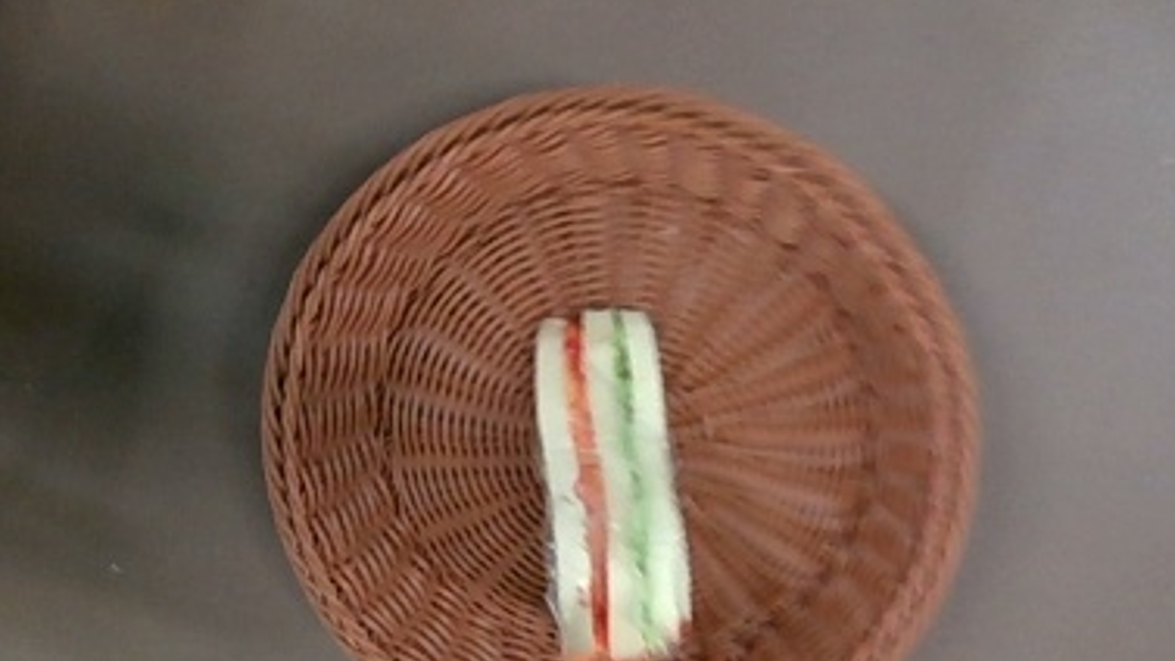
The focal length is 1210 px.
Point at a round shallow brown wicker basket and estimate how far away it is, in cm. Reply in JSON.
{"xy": [821, 328], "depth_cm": 51.6}
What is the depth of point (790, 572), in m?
0.549
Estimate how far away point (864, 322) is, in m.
0.503
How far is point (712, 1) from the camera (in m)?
0.491
